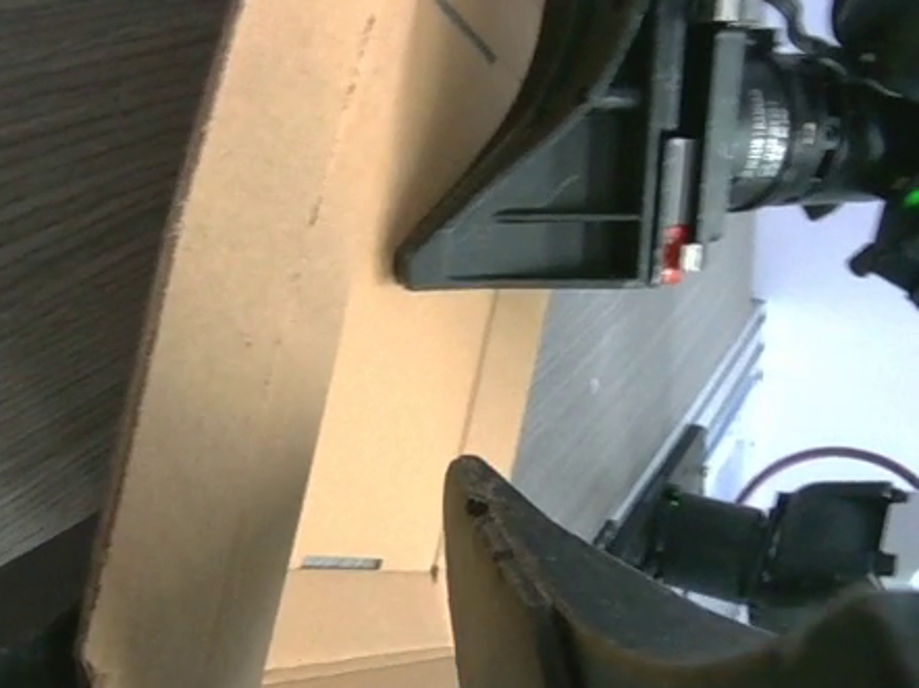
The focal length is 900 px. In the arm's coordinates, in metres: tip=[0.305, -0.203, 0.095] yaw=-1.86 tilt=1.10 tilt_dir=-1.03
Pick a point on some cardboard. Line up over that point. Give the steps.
Cardboard: at (396, 381)
Going straight down, the gripper lands at: (26, 400)
Error right in the image ≈ 0.147 m
Error up in the image ≈ -0.017 m (measured in the arm's xy plane; from this camera angle, the point appears above the landing spot)
Image right, in the arm's axes = (cos(yaw), sin(yaw)) = (cos(-1.86), sin(-1.86)) = (-0.285, -0.958)
Image up, in the arm's axes = (-sin(yaw), cos(yaw)) = (0.958, -0.285)
Move = error right * image right + error up * image up = 0.147 * (-0.285, -0.958) + (-0.017) * (0.958, -0.285) = (-0.058, -0.136) m
Target = tip + move = (0.305, -0.203) + (-0.058, -0.136) = (0.247, -0.339) m
Distance to move = sqrt((-0.058)^2 + (-0.136)^2) = 0.148 m
Lined up to begin with (within 0.02 m)? 0.148 >= 0.02, so no
